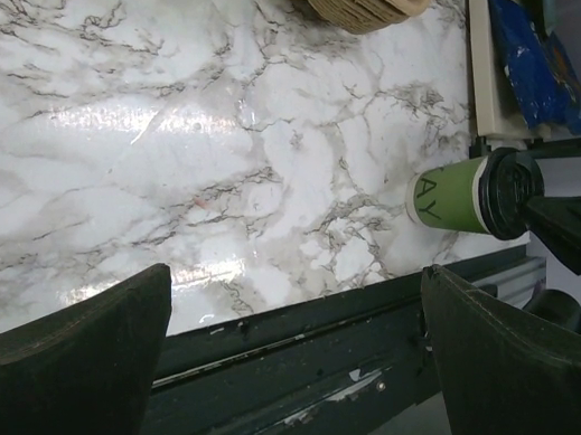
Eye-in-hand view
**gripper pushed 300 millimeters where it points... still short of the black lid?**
no

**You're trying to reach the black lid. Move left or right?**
Relative to my fingers, the black lid is on my right.

